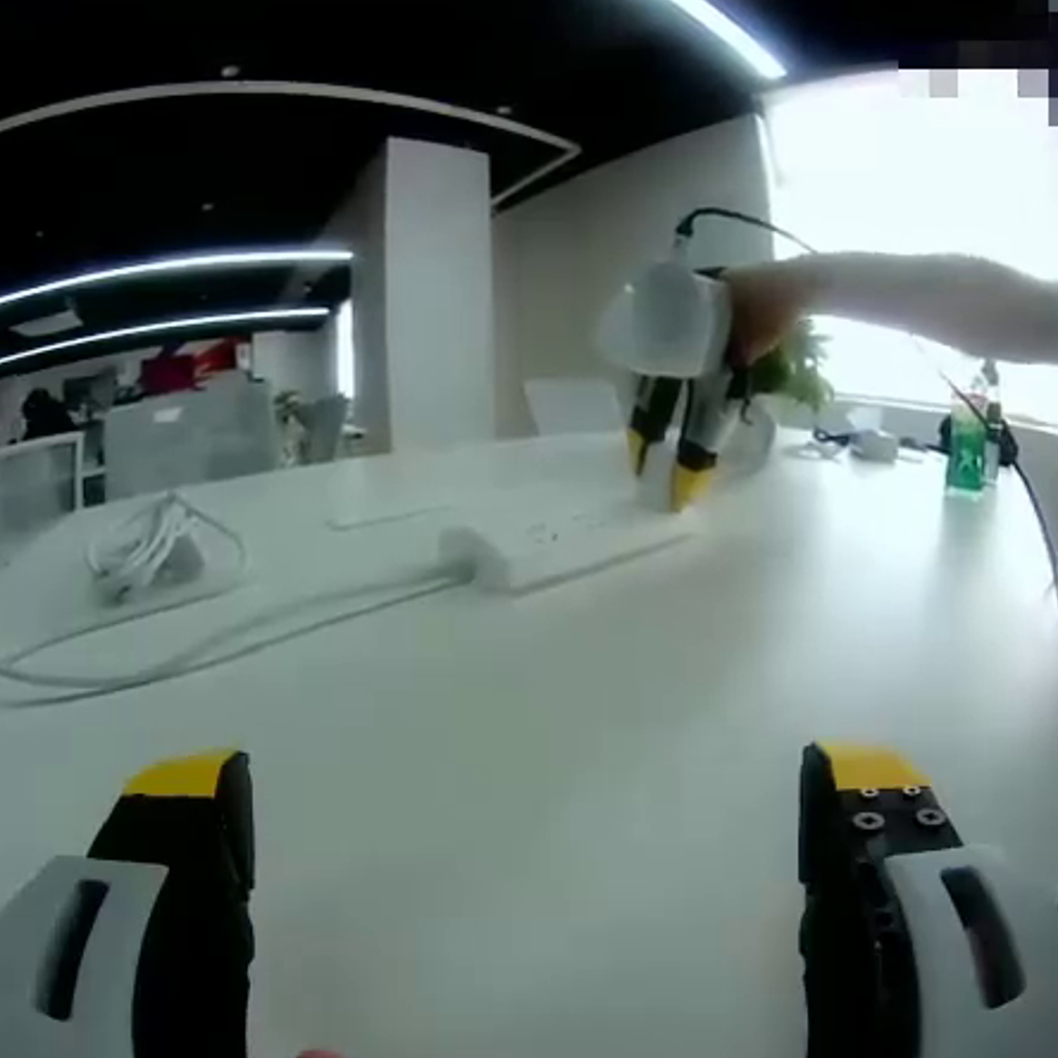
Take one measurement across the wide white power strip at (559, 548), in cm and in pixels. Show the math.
Real span ≈ 16.8 cm
Edge pixels: (441, 555), (677, 542)
Span in pixels = √((677 − 441)² + (555 − 542)²) = 236 px
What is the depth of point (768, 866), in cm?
10.0
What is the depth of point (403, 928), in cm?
9.0
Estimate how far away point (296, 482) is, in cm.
56.8
